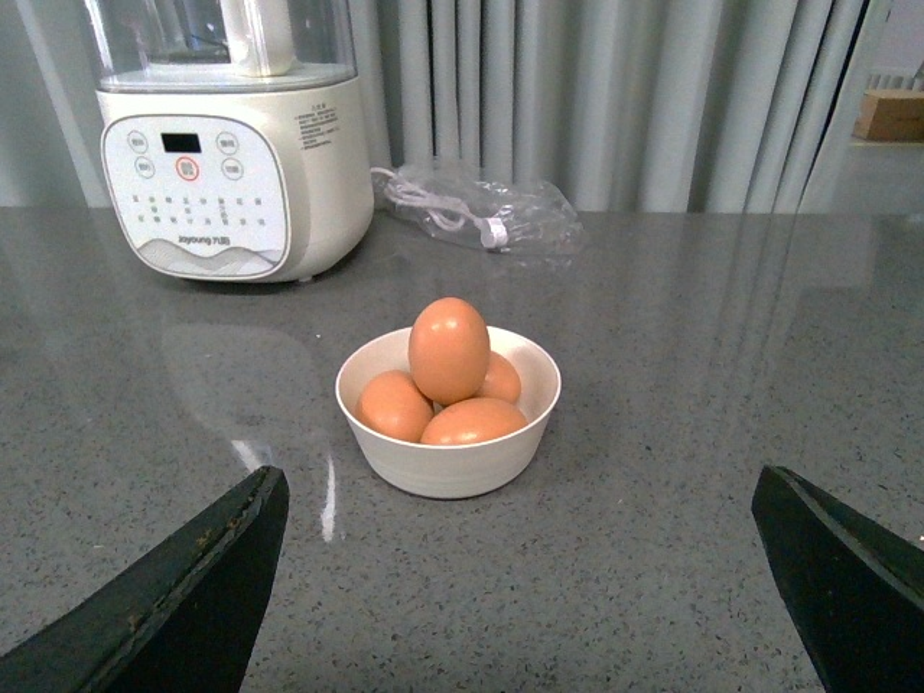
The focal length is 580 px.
check: width of the egg located at (451, 342) < 20 mm?
a. Yes b. No
=> b
